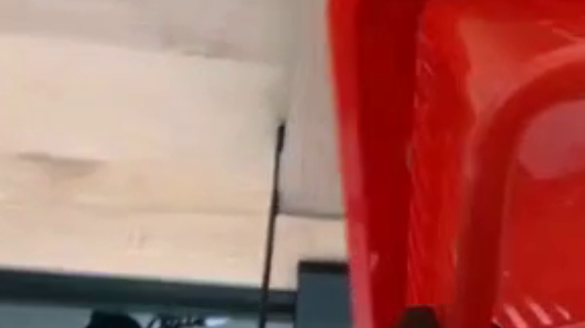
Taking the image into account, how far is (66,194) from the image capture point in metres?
0.266

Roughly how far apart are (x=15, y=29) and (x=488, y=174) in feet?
0.664

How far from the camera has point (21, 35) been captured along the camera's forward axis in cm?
23.3

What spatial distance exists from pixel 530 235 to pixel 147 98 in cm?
13.9

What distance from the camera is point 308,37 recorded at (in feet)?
0.746

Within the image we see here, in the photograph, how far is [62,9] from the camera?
22.8 centimetres

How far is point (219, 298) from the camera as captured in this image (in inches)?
11.46

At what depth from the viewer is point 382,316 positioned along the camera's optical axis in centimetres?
14.2

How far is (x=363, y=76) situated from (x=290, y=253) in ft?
0.552

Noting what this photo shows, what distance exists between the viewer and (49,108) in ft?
0.810

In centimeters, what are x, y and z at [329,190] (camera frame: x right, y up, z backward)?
(1.5, -1.1, -25.9)

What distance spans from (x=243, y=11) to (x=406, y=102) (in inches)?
4.58

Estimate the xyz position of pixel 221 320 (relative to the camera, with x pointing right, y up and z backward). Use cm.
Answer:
(-3.1, -7.0, -29.8)

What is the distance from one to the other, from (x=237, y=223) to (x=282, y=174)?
0.030 m

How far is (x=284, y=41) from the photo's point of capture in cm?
22.9

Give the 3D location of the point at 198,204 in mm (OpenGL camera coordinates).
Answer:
(-35, -16, -265)

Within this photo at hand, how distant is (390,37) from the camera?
4.52 inches

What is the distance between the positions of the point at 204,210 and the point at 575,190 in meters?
0.144

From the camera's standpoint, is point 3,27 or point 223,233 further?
point 223,233

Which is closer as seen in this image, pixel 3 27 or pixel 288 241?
pixel 3 27
